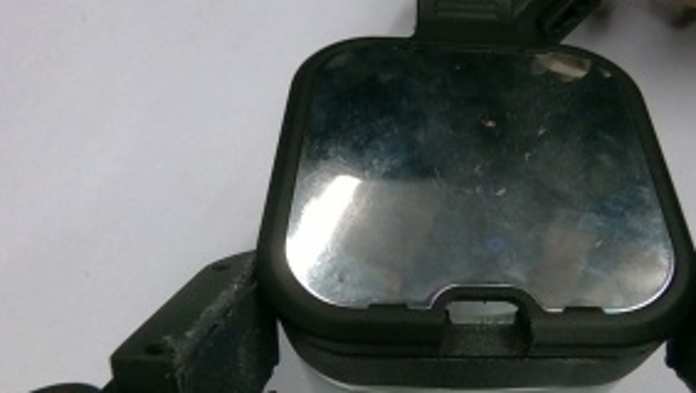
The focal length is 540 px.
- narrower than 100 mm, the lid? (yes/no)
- Yes.
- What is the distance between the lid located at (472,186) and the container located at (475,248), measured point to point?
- The 3D distance between the lid located at (472,186) and the container located at (475,248) comes to 11 mm.
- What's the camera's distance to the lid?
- The estimated depth of the lid from the camera is 81 mm.
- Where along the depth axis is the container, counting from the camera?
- Relative to the camera, the container sits at a depth of 75 mm.
